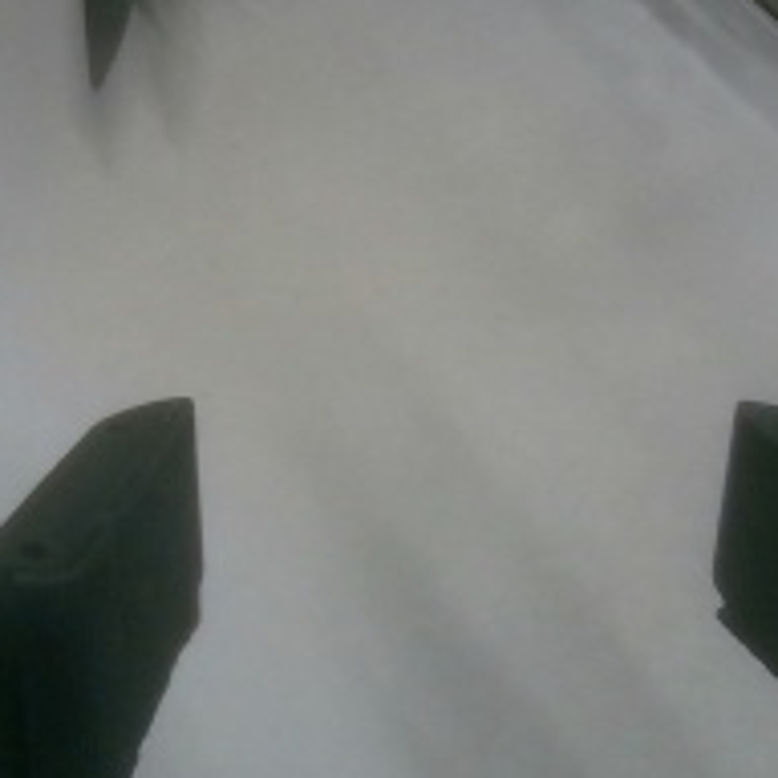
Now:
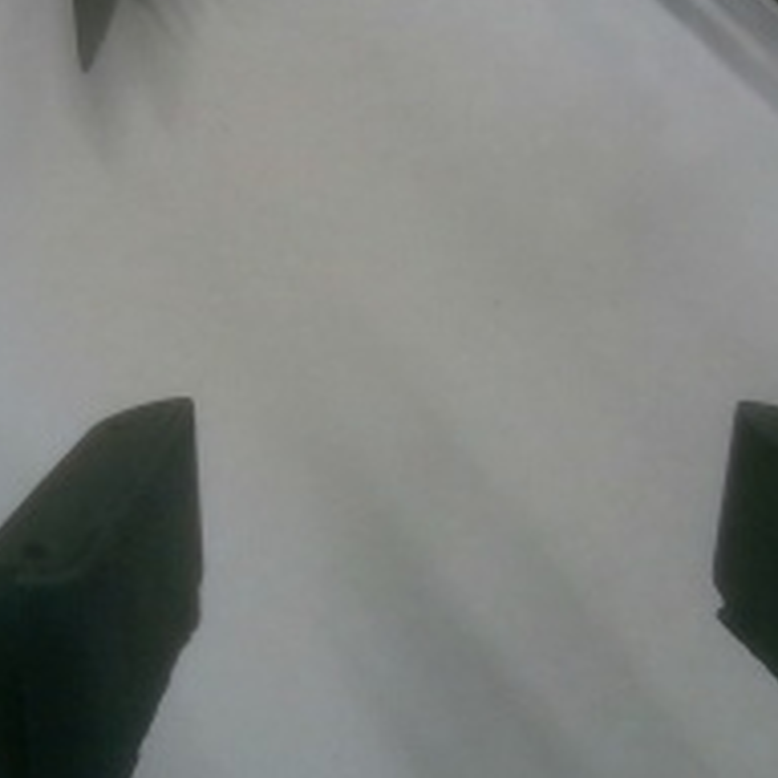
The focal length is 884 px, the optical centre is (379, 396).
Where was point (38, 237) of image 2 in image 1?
[47, 250]
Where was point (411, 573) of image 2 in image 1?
[411, 582]
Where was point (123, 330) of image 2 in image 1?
[130, 341]
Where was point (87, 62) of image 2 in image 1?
[97, 80]
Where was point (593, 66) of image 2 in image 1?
[594, 83]
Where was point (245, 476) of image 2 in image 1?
[248, 485]
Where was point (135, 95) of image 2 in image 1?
[144, 111]
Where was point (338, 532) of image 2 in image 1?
[340, 541]
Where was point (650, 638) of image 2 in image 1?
[648, 647]
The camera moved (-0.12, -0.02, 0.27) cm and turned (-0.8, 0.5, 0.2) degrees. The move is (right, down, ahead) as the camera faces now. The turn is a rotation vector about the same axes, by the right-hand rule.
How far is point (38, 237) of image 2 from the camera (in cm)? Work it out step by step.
Same point in image 1: (47, 250)
Lens distortion: small
Without the rotation = (47, 250) rotated by (0.8, -0.5, -0.2) degrees = (37, 238)
Parallax in x = 37 - 38 = -1 px, too small to triangulate
Depth by eye ≈ 19.6 cm
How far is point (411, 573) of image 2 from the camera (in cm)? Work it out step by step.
Same point in image 1: (411, 582)
Lens distortion: small
Without the rotation = (411, 582) rotated by (0.8, -0.5, -0.2) degrees = (404, 569)
Parallax in x = 404 - 411 = -7 px, too small to triangulate
Depth by eye ≈ 17.2 cm
